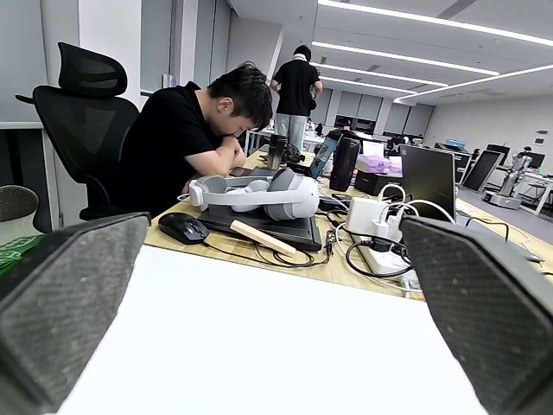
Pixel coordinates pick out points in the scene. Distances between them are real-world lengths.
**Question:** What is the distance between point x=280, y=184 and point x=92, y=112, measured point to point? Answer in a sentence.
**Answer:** Going straight from point x=280, y=184 to point x=92, y=112 covers 87.1 centimeters.

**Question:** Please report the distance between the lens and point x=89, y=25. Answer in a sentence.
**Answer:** Looking through the camera, point x=89, y=25 is about 113.6 centimeters away.

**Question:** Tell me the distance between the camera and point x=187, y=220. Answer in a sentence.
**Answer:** Point x=187, y=220 is at a depth of 53.0 centimeters.

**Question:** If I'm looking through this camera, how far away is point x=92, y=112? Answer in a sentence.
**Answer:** Point x=92, y=112 sits 100.4 centimeters from the camera.

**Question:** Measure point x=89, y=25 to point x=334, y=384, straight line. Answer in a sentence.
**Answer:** The segment joining point x=89, y=25 and point x=334, y=384 has a length of 158.7 centimeters.

